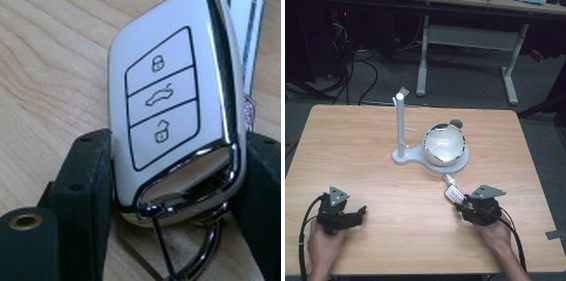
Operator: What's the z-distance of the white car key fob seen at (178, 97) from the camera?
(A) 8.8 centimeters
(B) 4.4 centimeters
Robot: A
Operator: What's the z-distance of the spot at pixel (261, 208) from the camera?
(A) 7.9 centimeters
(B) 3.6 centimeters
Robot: A
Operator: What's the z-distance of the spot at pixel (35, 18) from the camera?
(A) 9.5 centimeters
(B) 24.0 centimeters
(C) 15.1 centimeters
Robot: C
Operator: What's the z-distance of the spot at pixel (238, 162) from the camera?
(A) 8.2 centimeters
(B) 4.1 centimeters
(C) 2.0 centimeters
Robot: A
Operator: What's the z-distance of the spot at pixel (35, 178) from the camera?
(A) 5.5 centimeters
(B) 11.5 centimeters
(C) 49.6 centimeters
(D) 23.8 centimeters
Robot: B
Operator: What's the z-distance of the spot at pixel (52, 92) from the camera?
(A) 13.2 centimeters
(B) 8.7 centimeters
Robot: A
